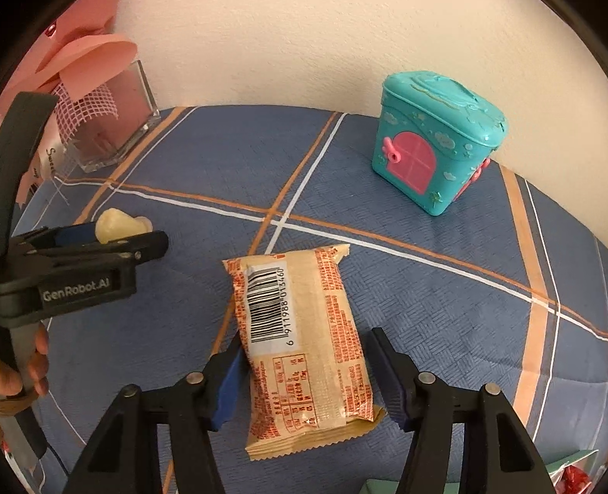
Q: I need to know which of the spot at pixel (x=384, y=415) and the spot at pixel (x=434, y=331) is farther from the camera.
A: spot at pixel (x=434, y=331)
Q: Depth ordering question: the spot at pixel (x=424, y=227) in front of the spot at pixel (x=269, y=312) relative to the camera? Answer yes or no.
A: no
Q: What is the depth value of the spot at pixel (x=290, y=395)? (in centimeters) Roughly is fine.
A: 8
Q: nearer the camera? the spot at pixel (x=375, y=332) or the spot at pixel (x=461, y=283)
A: spot at pixel (x=375, y=332)
